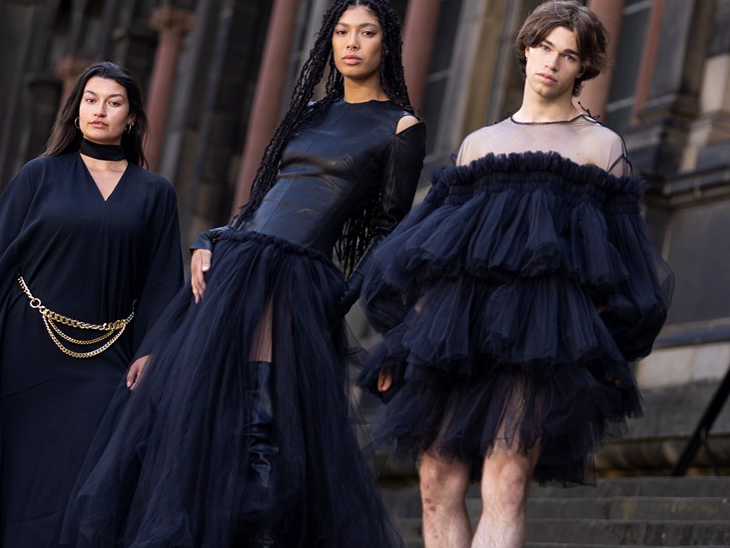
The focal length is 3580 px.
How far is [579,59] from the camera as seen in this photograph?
28.7 feet

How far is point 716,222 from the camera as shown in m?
21.6

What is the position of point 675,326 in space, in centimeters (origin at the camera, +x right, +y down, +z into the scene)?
(191, 32, 2200)

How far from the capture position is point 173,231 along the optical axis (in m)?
10.7

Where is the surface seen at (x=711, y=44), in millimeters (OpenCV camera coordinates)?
(2214, -1465, 22888)

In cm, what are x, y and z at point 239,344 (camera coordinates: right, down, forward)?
(-34, 19, 958)

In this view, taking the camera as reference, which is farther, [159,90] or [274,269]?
[159,90]

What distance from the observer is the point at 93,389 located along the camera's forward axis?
10.3 metres

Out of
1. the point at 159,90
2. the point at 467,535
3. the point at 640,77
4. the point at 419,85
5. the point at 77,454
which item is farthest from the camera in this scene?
the point at 159,90

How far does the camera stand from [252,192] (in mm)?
10381

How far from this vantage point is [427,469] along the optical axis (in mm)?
8580

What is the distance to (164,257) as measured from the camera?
10.6 metres

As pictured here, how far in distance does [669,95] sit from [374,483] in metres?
13.4

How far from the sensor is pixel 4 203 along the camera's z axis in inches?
414

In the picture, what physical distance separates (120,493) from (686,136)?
1361 cm

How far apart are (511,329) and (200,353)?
142 centimetres

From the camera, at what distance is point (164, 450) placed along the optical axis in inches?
367

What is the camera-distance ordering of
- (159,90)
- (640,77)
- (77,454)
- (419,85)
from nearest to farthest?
(77,454) < (640,77) < (419,85) < (159,90)

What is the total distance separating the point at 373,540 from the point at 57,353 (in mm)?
1272

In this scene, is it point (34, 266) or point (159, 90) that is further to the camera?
point (159, 90)

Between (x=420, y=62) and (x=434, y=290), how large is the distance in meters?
21.0

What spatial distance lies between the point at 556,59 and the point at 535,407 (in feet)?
2.98

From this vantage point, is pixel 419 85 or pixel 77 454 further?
pixel 419 85
